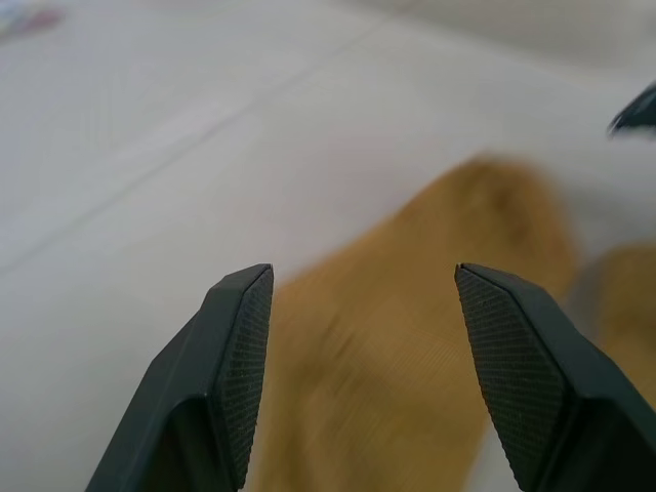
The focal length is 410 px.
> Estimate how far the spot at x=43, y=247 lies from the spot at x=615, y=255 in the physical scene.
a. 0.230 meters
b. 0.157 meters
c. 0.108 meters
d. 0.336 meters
a
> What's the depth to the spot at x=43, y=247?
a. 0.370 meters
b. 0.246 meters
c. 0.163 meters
c
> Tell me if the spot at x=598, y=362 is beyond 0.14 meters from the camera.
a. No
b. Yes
a
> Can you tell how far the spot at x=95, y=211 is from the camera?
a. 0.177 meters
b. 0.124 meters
a
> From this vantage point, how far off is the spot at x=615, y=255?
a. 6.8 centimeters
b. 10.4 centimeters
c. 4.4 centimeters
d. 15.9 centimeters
d
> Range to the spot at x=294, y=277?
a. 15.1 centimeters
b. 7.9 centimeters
a
